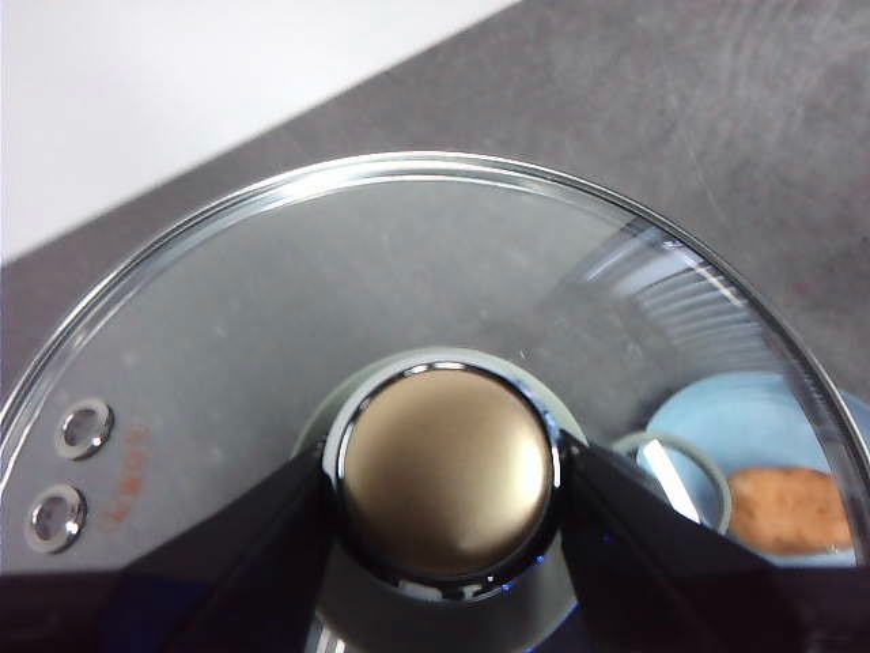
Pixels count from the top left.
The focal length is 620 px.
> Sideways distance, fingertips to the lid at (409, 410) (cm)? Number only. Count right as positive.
-0.6
